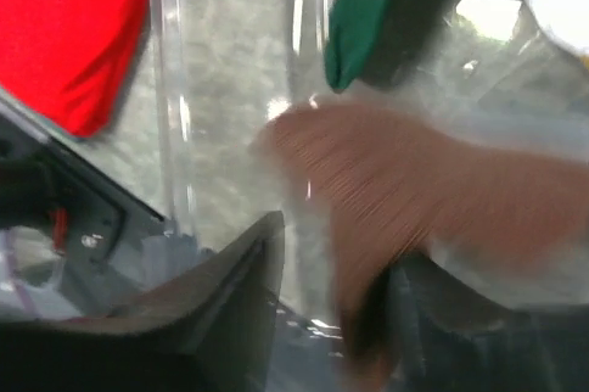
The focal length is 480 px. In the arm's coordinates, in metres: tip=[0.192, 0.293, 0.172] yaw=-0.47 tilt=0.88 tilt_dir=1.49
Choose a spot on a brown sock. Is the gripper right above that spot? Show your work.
Brown sock: at (444, 196)
Going straight down, the gripper lands at: (449, 175)
Offset right in the image ≈ 0.034 m
Offset up in the image ≈ 0.008 m (measured in the arm's xy plane; from this camera angle, the point appears below the landing spot)
Image right, in the arm's axes = (cos(yaw), sin(yaw)) = (cos(-0.47), sin(-0.47)) = (0.892, -0.453)
Image up, in the arm's axes = (-sin(yaw), cos(yaw)) = (0.453, 0.892)
Move = offset right × image right + offset up × image up = 0.034 × (0.892, -0.453) + 0.008 × (0.453, 0.892) = (0.034, -0.008) m
Target = tip + move = (0.192, 0.293) + (0.034, -0.008) = (0.226, 0.285) m
Length of the move = √(0.034² + (-0.008)²) = 0.035 m
Lined up (within 0.02 m)? 0.035 ≥ 0.02, so no
